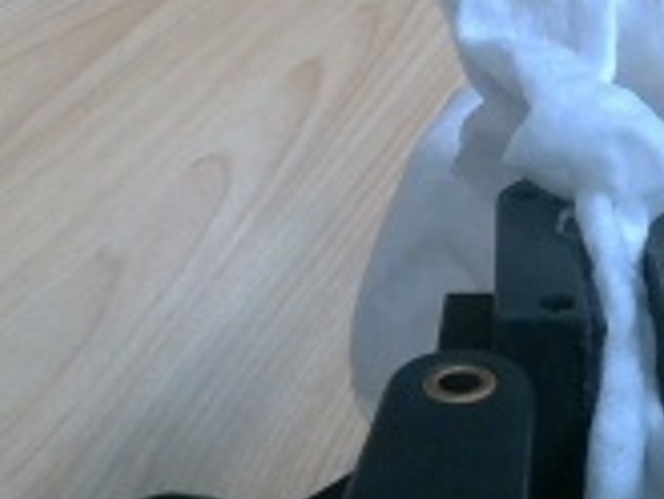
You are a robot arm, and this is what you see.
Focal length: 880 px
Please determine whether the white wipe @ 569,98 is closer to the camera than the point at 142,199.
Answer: yes
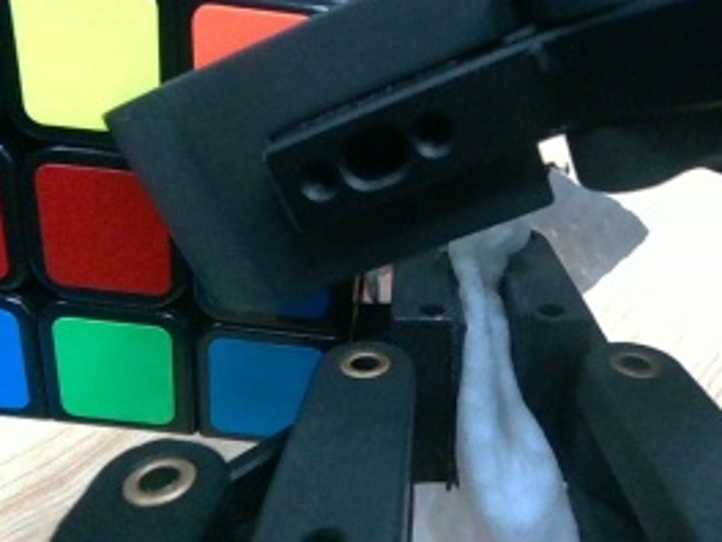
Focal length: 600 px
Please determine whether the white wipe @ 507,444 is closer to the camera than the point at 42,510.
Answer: yes
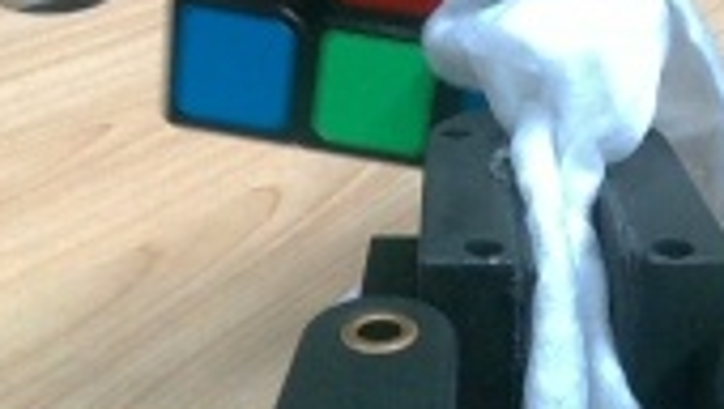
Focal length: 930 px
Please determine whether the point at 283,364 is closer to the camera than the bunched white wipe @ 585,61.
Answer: no
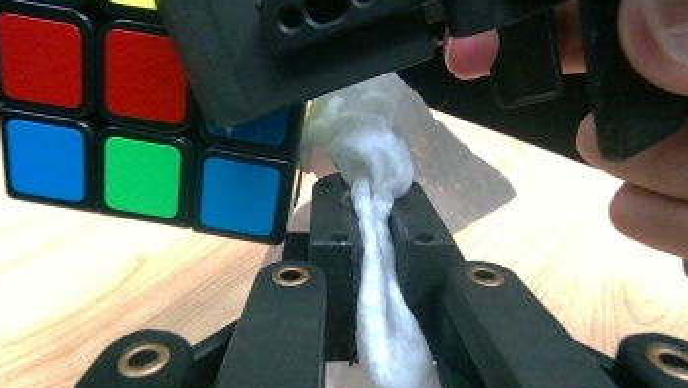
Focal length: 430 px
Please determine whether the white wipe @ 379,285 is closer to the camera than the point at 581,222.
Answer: yes
